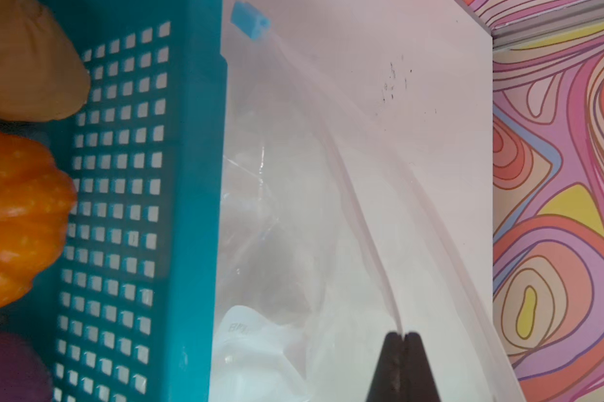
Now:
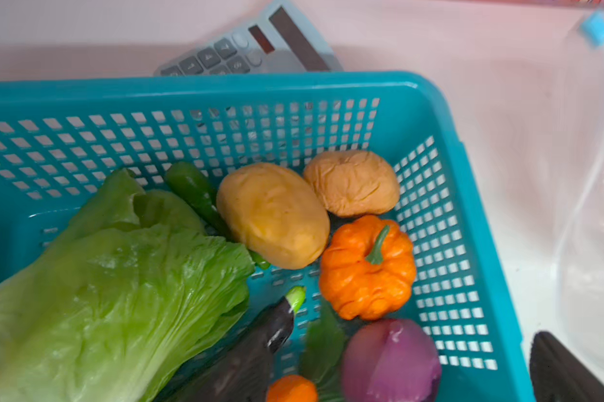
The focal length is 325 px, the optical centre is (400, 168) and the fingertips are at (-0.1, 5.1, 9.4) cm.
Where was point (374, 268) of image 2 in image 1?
out of view
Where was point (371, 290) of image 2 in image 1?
out of view
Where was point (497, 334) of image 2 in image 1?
[157, 400]
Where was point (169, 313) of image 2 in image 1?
out of view
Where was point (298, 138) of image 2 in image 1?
out of view
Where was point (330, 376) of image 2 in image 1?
out of view
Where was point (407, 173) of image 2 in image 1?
[112, 70]
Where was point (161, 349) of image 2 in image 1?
out of view
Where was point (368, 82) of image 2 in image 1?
out of view
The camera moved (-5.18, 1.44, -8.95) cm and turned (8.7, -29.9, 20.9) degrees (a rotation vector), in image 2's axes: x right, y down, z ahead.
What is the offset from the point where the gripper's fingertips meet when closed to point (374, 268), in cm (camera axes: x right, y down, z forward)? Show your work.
Same point in image 1: out of view, so can't triangulate
Estimated depth ≈ 25.7 cm
Right of the camera ≈ -2.1 cm
Down from the camera ≈ 7.4 cm
From the fingertips = (right, down, depth) − fingertips = (-2.1, 7.4, 25.7) − (-0.1, 5.1, 9.4) = (-2.0, 2.3, 16.3) cm
Would closing now pinch that exact spot? no
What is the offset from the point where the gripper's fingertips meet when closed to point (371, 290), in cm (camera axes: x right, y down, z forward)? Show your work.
Same point in image 1: out of view, so can't triangulate
Estimated depth ≈ 24.8 cm
Right of the camera ≈ -2.2 cm
Down from the camera ≈ 8.7 cm
From the fingertips = (right, down, depth) − fingertips = (-2.2, 8.7, 24.8) − (-0.1, 5.1, 9.4) = (-2.1, 3.6, 15.4) cm
Would closing now pinch that exact spot? no
